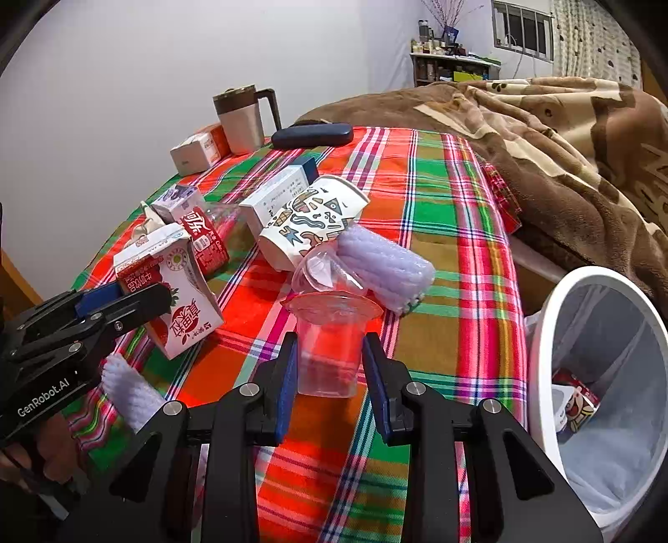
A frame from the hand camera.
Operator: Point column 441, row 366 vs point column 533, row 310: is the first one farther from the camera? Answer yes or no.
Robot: no
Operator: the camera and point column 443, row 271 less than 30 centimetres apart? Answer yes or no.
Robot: yes
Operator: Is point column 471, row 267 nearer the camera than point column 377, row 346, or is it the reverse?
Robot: point column 377, row 346
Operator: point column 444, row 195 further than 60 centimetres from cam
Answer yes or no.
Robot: no
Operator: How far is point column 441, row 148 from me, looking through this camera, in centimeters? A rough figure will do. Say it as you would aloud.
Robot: thirty-four centimetres
